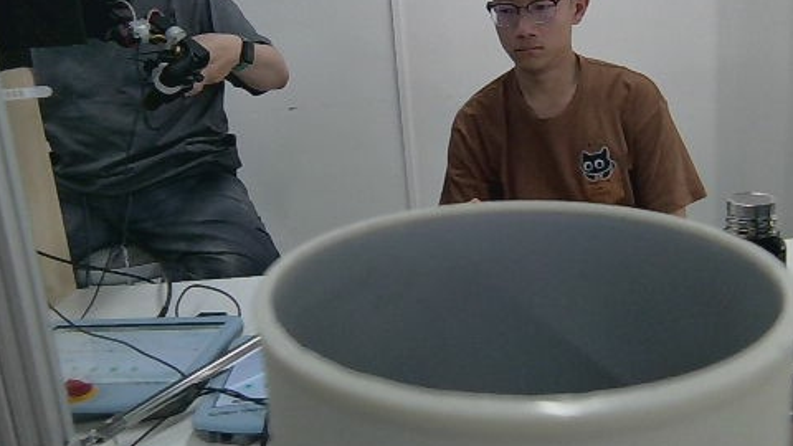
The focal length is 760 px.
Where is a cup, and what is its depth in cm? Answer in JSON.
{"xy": [425, 359], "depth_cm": 15.8}
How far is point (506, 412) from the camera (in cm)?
8.2
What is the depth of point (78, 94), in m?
1.638
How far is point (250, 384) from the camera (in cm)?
90.8
